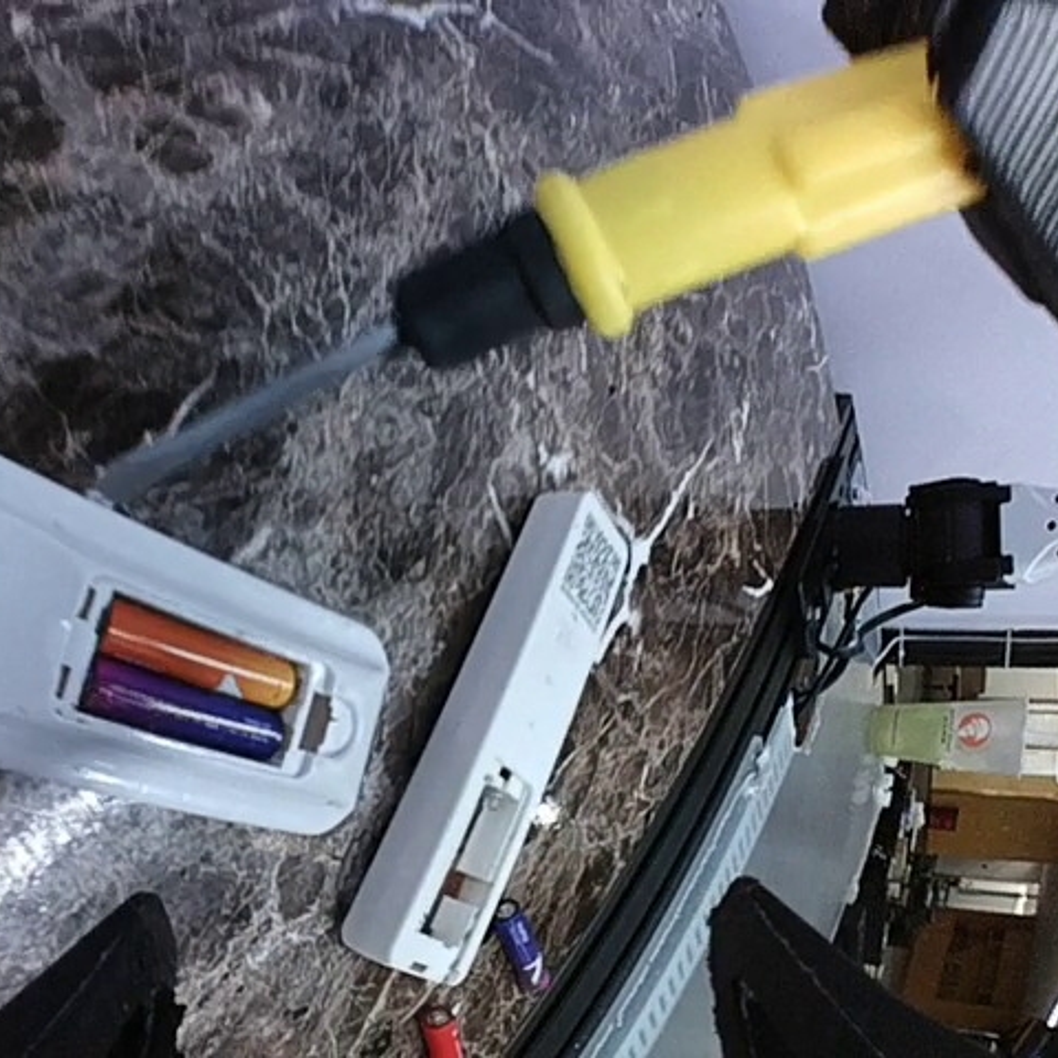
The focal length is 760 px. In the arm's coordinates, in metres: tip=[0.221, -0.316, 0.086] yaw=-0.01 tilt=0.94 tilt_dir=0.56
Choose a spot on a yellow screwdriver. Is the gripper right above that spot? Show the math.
Yellow screwdriver: at (827, 164)
Going straight down, the gripper lands at: (204, 827)
Gap right in the picture: about 0.001 m
Gap up in the picture: about 0.089 m
Picture right, in the arm's axes = (cos(yaw), sin(yaw)) = (cos(-0.01), sin(-0.01)) = (1.000, -0.010)
Picture up, in the arm's axes = (-sin(yaw), cos(yaw)) = (0.010, 1.000)
Move = gap right * picture right + gap up * picture up = 0.001 * (1.000, -0.010) + 0.089 * (0.010, 1.000) = (0.002, 0.089) m
New position = tip + move = (0.221, -0.316) + (0.002, 0.089) = (0.223, -0.227) m
Distance to move = sqrt(0.002^2 + 0.089^2) = 0.089 m
Lined up (within 0.02 m)? 0.089 >= 0.02, so no
